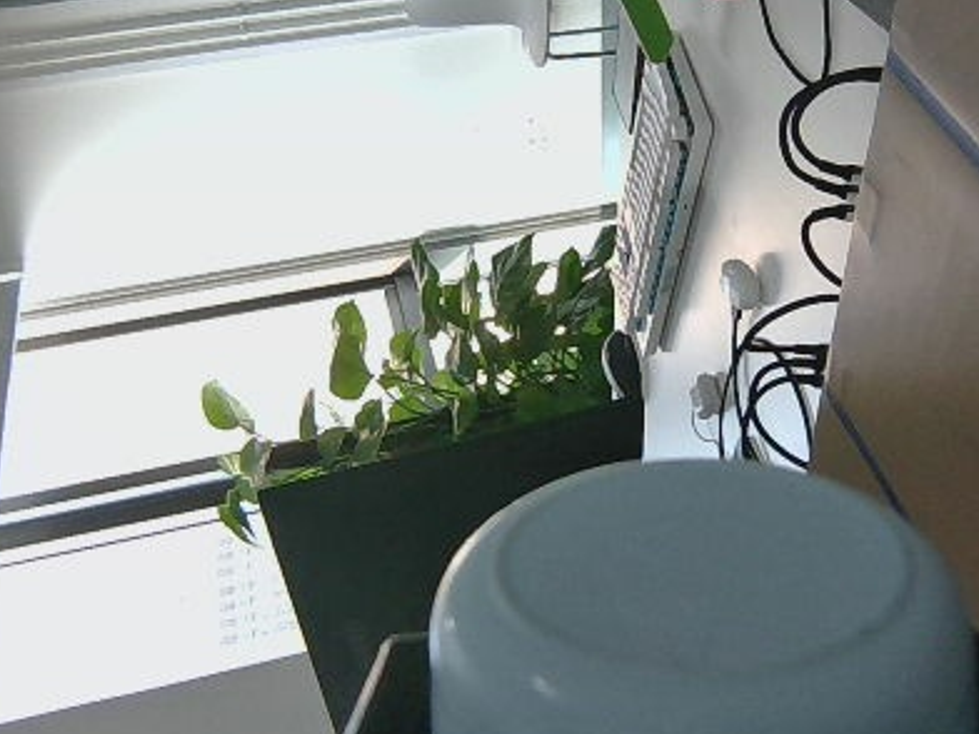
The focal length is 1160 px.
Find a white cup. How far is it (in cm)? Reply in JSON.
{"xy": [708, 660], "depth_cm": 11.1}
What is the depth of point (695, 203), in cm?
117.4
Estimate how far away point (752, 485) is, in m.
0.142
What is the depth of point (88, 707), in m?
2.465
